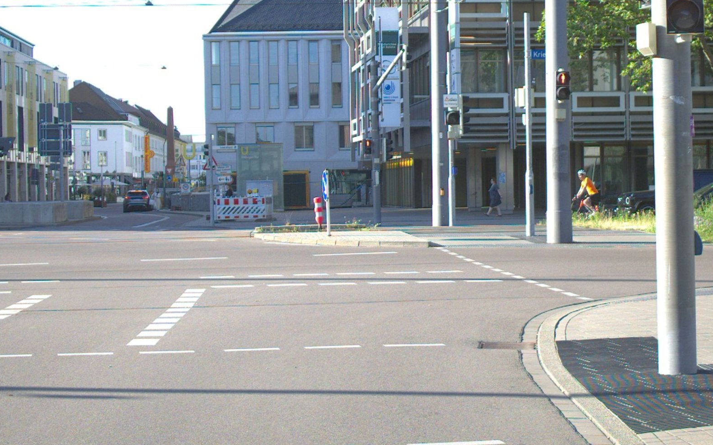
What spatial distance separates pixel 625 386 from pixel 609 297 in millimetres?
8004

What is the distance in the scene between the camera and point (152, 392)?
1084 centimetres

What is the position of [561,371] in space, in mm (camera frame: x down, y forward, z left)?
(1141, 11976, -1578)

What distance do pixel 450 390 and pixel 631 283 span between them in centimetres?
1051

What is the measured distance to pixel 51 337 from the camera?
14.5 m

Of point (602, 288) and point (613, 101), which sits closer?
point (602, 288)

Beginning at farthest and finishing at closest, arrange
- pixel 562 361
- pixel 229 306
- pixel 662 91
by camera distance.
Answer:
pixel 662 91
pixel 229 306
pixel 562 361

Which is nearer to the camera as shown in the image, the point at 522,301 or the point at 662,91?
the point at 522,301

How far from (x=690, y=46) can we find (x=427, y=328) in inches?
2161

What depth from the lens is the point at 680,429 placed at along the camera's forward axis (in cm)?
911

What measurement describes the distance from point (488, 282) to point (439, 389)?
1028cm

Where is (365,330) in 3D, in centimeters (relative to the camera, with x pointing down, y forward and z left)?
(102, 1488, -9)

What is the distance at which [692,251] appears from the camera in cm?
2726

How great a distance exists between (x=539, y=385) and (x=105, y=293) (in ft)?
31.4

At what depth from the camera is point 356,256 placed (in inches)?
1040

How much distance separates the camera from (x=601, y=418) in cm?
971

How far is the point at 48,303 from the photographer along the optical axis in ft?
60.7

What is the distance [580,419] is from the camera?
9.67 metres

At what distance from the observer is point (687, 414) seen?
379 inches

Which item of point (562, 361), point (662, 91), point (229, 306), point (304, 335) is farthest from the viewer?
point (662, 91)

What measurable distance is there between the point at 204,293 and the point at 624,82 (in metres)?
50.1

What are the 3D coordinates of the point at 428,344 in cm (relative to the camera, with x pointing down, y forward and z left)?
(107, 1373, -64)

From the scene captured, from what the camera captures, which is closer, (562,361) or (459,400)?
(459,400)
